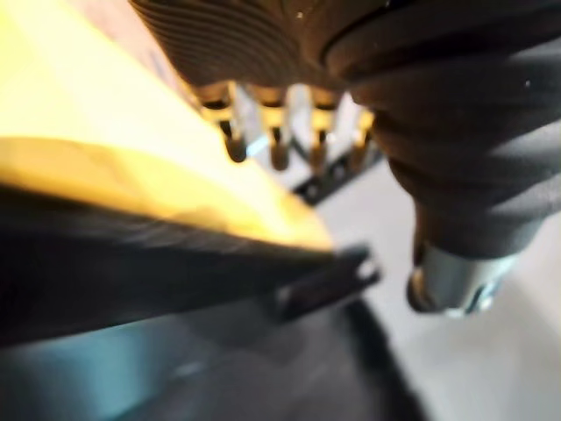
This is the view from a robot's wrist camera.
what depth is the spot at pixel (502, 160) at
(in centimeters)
Somewhere near 4.5 cm.
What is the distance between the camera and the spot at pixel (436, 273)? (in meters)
That's 0.071 m.
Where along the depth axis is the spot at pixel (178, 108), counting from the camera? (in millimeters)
Close to 124 mm.
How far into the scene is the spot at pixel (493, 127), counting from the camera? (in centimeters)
Roughly 4.3 cm.
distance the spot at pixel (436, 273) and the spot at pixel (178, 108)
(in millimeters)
Somewhere around 125 mm.
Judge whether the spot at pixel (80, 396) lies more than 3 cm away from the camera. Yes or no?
yes
